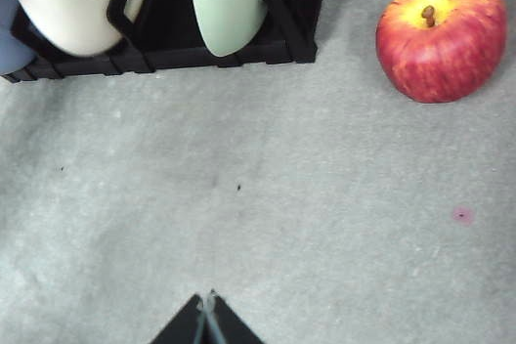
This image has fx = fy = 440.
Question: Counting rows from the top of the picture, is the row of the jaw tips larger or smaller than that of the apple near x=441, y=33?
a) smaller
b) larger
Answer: b

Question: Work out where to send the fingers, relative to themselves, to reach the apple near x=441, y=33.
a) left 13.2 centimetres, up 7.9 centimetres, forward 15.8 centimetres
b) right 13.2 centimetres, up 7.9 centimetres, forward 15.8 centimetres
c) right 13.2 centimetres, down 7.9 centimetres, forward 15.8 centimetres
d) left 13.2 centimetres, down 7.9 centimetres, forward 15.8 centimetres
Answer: b

